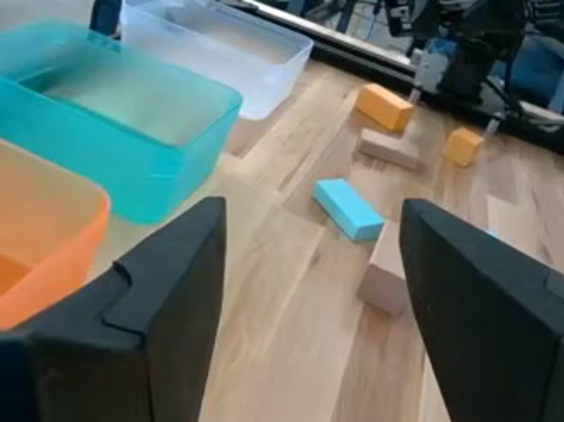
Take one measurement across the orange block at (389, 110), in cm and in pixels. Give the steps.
True span ≈ 6.7 cm
Opposite edges: (359, 92), (407, 121)
Span in pixels = √((407 - 359)² + (121 - 92)²) = 56 px
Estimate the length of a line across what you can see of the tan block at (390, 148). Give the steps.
True span ≈ 6.3 cm
Opposite edges: (361, 139), (419, 158)
Span in pixels = √((419 - 361)² + (158 - 139)²) = 61 px
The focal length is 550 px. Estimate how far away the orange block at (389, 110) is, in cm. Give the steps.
Depth = focal length · true span / span in pixels = 550 · 6.7 / 56 = 65.8 cm
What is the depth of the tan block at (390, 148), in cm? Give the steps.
Depth = focal length · true span / span in pixels = 550 · 6.3 / 61 = 56.8 cm
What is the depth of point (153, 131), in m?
0.473
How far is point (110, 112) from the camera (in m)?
0.482
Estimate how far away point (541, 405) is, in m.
0.062
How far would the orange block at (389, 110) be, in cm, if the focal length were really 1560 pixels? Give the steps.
Depth = focal length · true span / span in pixels = 1560 · 6.7 / 56 = 186.6 cm
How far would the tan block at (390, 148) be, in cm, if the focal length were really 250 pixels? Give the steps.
Depth = focal length · true span / span in pixels = 250 · 6.3 / 61 = 25.8 cm
